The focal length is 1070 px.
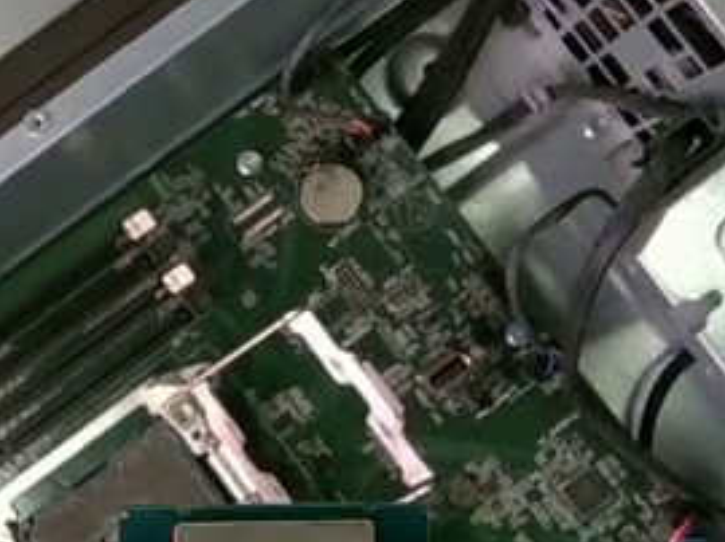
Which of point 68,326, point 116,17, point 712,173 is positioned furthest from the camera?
point 68,326

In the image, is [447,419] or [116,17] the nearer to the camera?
[116,17]

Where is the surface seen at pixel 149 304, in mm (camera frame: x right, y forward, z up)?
(-67, 330, -11)

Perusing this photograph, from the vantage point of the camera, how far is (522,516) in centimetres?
34.6

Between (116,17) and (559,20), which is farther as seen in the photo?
(559,20)

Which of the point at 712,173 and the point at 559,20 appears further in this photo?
the point at 559,20

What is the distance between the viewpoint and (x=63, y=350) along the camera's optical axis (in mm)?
329

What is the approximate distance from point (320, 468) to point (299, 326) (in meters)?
0.04

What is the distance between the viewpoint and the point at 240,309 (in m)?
0.34

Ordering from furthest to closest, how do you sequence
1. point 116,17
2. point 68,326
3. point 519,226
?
point 519,226 → point 68,326 → point 116,17

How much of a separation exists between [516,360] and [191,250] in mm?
108

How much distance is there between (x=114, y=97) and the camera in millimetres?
189

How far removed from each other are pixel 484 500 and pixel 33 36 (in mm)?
218

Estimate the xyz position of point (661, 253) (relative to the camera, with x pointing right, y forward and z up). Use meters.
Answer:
(0.071, 0.269, 0.005)

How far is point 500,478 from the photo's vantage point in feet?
1.13

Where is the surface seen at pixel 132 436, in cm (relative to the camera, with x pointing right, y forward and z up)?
(-7.2, 33.0, -5.2)

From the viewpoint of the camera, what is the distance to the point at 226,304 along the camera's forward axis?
33.7 cm

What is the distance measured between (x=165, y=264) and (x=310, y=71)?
0.08 metres

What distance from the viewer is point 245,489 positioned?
0.33 meters

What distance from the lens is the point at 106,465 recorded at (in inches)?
12.94

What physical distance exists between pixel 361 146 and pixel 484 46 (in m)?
0.06

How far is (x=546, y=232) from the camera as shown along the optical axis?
1.189ft

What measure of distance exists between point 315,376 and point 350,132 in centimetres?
7.8
